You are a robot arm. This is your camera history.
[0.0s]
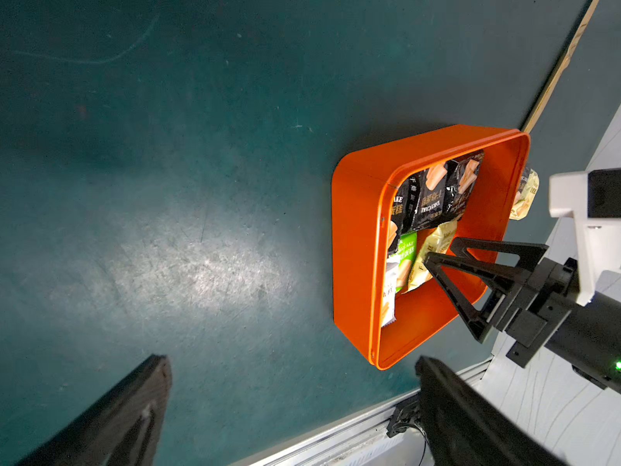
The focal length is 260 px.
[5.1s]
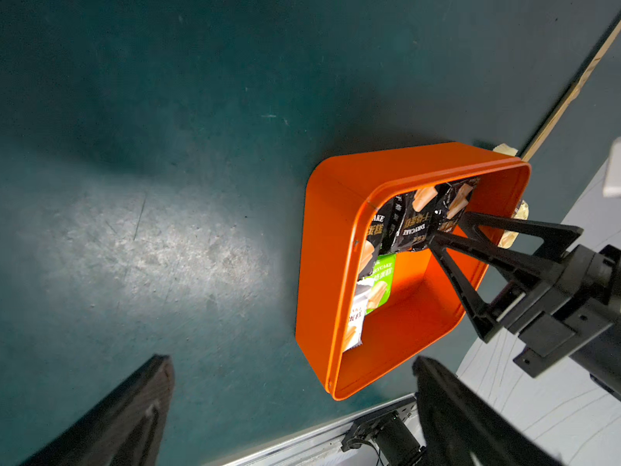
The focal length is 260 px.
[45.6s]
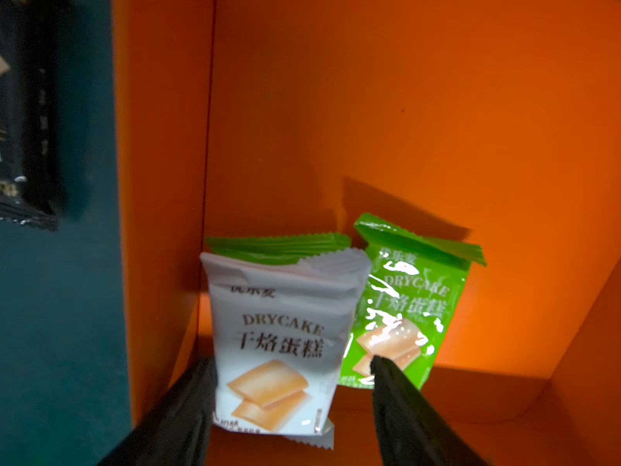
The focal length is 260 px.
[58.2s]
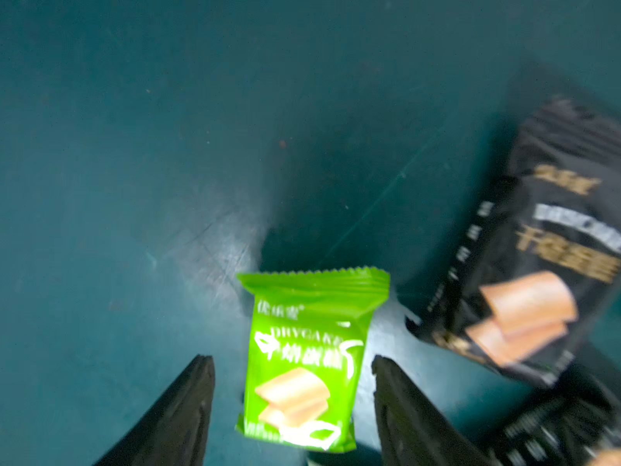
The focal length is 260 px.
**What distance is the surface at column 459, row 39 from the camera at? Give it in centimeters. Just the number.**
8.1

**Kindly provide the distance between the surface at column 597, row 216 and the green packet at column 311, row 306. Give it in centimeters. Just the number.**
8.6

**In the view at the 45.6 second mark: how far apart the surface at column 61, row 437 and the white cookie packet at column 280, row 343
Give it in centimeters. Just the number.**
16.3

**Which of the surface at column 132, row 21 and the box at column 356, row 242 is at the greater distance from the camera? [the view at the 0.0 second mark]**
box at column 356, row 242

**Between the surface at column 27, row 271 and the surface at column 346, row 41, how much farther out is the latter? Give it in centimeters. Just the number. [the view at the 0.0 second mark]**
5.0

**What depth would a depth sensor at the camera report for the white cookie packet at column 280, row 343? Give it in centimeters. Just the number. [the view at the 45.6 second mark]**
8.7

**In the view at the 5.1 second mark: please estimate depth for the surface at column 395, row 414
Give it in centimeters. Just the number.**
51.2

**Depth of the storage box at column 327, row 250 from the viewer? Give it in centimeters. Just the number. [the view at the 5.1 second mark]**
16.8

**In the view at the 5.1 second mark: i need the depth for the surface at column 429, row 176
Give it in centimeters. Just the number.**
15.9

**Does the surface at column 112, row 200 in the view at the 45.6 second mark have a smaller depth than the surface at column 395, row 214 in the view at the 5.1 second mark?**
yes

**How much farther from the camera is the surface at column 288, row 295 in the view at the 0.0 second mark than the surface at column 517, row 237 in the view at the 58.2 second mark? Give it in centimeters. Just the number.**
14.7

